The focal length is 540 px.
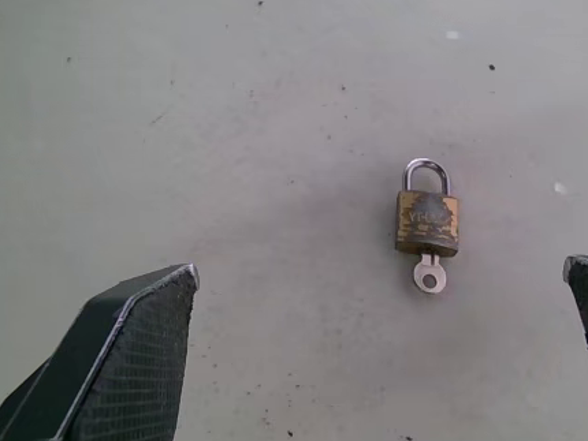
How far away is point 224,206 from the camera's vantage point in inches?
8.49

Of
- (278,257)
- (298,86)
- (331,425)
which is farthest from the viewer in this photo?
(298,86)

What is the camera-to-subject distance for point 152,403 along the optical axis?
7.8 centimetres

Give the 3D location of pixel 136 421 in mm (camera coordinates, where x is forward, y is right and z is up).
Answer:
(72, -21, -27)

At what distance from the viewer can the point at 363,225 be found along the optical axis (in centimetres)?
21.3

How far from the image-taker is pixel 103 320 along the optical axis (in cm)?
7.2

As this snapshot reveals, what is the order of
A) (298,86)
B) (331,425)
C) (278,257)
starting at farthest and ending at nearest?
(298,86) → (278,257) → (331,425)

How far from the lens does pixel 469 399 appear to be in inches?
6.87

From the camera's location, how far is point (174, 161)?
0.740ft

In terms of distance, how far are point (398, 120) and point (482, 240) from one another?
0.068m

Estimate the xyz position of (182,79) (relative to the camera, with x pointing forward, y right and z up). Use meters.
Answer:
(0.249, -0.049, 0.063)

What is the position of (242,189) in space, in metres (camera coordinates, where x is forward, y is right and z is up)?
(0.221, -0.020, 0.012)

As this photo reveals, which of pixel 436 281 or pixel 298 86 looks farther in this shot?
pixel 298 86

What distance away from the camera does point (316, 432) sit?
17.1cm

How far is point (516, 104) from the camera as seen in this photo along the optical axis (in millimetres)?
252

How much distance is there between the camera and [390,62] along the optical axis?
0.261 meters

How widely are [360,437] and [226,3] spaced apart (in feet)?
0.707

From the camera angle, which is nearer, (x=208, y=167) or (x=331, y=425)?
(x=331, y=425)

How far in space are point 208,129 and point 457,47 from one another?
5.20 inches

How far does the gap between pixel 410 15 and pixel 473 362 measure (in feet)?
0.601

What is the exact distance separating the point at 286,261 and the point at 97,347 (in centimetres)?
13.9

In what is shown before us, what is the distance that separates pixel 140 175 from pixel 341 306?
9.6 centimetres
